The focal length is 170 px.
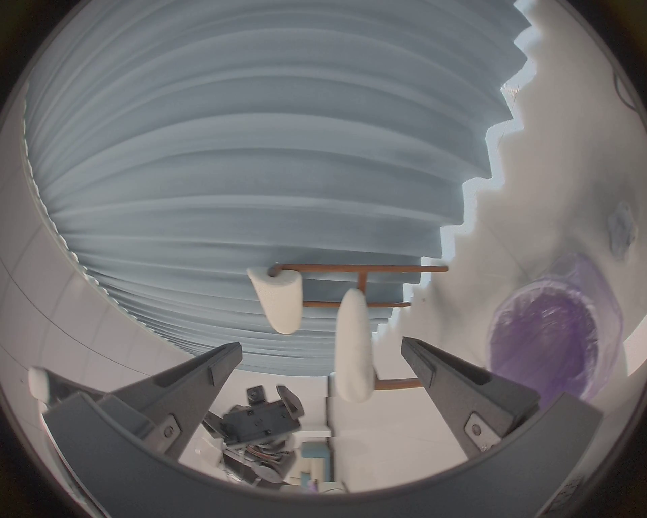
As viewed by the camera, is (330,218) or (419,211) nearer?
(419,211)

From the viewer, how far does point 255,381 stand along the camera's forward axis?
10.197 ft

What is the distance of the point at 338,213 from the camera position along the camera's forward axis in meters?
0.615

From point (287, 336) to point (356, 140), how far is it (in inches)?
54.10

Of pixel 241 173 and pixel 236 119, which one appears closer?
pixel 236 119

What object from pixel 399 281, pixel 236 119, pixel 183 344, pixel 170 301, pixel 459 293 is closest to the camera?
pixel 236 119

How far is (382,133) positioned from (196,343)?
2.685m

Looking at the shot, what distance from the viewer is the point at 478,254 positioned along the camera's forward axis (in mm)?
492

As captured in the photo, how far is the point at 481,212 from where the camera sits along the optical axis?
0.479 m

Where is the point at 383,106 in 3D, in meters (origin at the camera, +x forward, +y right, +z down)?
(0.345, 0.154, -0.386)

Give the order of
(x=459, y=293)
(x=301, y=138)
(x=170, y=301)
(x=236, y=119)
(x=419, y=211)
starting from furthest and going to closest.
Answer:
(x=170, y=301)
(x=459, y=293)
(x=419, y=211)
(x=301, y=138)
(x=236, y=119)

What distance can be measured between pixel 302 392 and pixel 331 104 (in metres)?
4.296

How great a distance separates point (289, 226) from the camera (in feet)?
1.983

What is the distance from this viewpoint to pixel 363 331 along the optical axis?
1.445 ft

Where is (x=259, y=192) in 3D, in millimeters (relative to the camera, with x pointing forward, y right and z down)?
(458, -178, -186)

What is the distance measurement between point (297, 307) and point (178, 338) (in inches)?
90.55

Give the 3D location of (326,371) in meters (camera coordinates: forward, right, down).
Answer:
(2.779, 0.062, 2.015)

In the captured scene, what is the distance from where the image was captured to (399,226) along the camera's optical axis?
638mm

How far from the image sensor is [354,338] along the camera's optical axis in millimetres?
448

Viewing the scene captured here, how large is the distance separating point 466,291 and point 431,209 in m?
0.339

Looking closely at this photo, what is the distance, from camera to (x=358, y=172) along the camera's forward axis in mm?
480

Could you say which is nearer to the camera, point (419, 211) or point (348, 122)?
point (348, 122)

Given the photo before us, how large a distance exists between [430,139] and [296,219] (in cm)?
48.0
